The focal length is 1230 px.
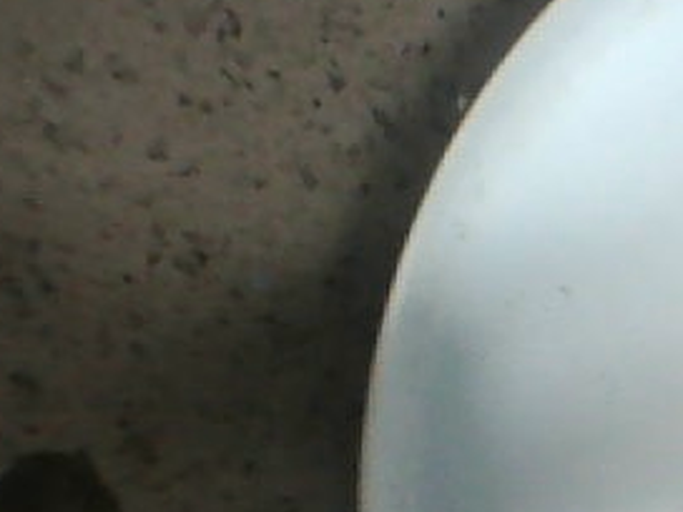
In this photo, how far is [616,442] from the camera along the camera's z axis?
170 mm

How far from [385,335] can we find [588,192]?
0.136 feet

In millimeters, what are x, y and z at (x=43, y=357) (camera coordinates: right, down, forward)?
(-36, 12, 151)

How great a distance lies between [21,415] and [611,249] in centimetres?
8.0

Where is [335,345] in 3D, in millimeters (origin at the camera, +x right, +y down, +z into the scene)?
(-1, 12, 162)

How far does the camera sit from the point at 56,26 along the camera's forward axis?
0.503ft

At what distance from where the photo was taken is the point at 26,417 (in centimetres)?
15.0

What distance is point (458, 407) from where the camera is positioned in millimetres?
160

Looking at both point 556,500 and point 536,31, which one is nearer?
point 536,31

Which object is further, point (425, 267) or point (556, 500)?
point (556, 500)

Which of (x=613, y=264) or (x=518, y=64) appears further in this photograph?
(x=613, y=264)

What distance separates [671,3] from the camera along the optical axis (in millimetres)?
160

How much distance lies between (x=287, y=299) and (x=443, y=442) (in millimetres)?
27

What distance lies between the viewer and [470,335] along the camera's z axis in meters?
0.158

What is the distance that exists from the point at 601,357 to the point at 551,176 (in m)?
0.027

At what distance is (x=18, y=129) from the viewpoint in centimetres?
15.2

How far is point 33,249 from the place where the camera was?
0.152 metres

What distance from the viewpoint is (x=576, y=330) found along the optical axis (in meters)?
0.168

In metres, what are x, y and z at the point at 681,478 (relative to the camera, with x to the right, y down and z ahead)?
(0.048, 0.032, 0.173)

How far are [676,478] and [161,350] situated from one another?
75 millimetres

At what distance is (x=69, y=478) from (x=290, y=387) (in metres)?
0.046
